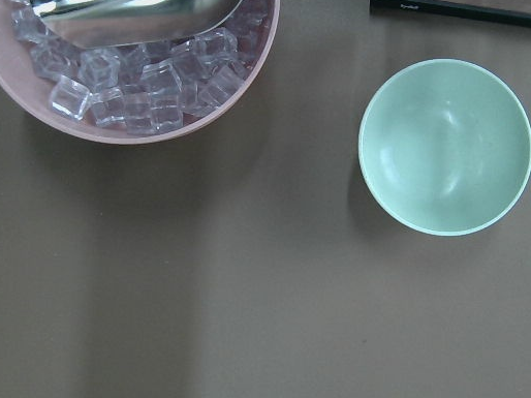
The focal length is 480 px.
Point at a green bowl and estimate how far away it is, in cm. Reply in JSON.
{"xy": [445, 146], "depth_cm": 40.9}
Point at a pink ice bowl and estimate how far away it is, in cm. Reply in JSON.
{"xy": [124, 106], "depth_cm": 34.8}
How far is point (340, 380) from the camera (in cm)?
40.0
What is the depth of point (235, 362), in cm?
39.5
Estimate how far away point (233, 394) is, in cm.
39.3
